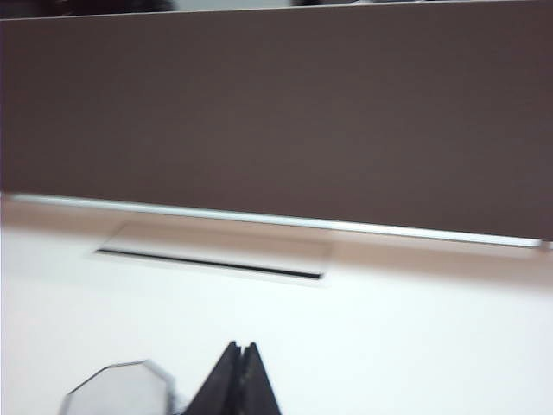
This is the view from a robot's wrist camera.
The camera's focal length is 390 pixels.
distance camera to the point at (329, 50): 512 mm
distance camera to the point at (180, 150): 647 mm
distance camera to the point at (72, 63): 609 mm
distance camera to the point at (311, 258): 602 mm
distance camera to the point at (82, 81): 621 mm
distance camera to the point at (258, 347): 451 mm
